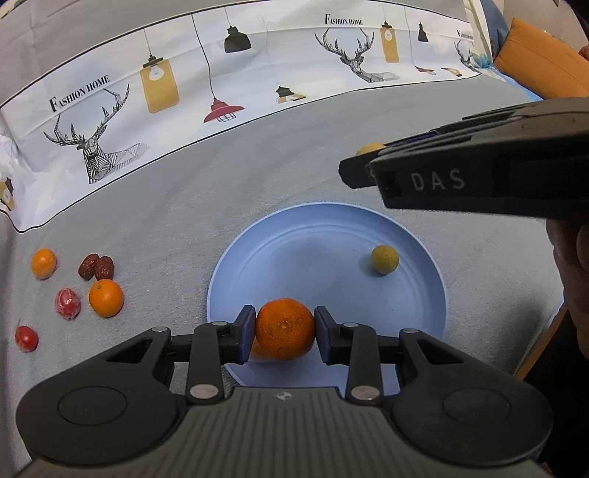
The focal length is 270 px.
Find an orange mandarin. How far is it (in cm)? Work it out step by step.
Pixel: (284, 327)
Edge pixels: (285, 298), (285, 360)
Size in pixels = 360 - 298 = 62 px
Physical size ≈ 3.5 cm
Depth = focal length · physical size / size in pixels = 270 · 3.5 / 62 = 15.2 cm
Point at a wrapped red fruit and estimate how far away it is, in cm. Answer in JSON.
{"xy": [67, 303], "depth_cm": 21.9}
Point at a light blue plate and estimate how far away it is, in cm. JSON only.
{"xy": [331, 264], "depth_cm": 25.4}
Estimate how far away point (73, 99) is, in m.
0.341
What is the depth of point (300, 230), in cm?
27.5
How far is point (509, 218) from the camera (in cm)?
27.5
